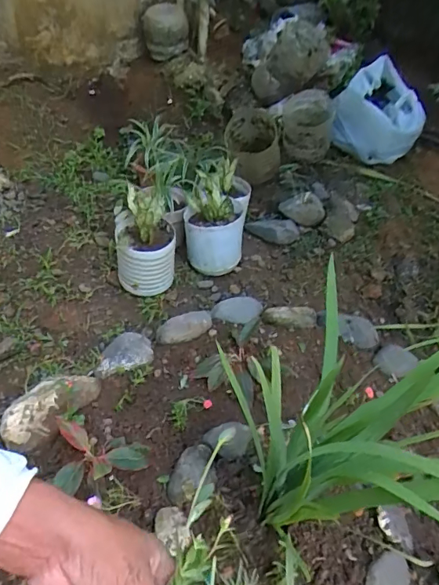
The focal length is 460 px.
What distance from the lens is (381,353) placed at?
1061 millimetres

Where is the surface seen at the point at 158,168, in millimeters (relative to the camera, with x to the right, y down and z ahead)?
(-177, -360, 1330)

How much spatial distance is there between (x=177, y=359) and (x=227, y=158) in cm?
62.5

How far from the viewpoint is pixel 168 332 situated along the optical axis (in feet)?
3.38

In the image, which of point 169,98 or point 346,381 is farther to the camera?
point 169,98

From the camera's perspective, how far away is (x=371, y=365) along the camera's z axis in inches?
41.73

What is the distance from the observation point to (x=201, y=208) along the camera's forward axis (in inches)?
46.60

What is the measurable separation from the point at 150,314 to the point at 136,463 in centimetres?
43.8

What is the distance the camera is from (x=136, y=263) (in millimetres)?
1132

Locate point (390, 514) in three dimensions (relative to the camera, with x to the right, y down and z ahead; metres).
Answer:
(0.291, 0.378, 0.774)

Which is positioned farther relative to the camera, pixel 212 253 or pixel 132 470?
pixel 212 253

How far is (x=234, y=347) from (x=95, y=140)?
40.24 inches

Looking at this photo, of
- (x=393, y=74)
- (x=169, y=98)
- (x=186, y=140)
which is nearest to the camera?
(x=393, y=74)

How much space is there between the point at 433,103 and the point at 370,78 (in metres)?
0.55

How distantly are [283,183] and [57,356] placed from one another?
36.55 inches

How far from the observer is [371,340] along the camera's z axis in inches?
42.04

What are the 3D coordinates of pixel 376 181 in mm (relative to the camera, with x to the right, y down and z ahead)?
(530, -374, 1537)

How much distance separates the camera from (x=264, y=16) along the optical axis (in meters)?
2.03

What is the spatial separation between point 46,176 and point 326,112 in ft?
3.15

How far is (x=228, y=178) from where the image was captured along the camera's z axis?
1279 mm

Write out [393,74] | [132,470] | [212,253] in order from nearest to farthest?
[132,470] < [212,253] < [393,74]

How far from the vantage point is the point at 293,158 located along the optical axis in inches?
62.74
